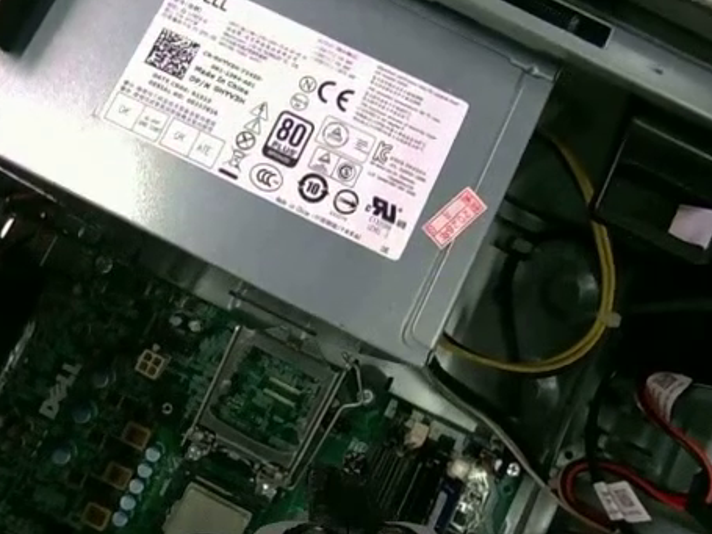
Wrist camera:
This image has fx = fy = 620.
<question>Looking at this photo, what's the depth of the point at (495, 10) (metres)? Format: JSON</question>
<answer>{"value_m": 0.143}</answer>
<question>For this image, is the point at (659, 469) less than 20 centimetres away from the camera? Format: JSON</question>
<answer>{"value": false}</answer>
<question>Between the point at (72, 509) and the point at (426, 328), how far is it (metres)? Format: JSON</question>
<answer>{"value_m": 0.201}</answer>
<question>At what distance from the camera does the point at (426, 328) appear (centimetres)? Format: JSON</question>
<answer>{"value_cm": 14.3}</answer>
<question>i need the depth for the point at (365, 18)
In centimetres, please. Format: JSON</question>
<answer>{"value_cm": 14.9}</answer>
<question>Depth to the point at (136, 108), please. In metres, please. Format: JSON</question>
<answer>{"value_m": 0.141}</answer>
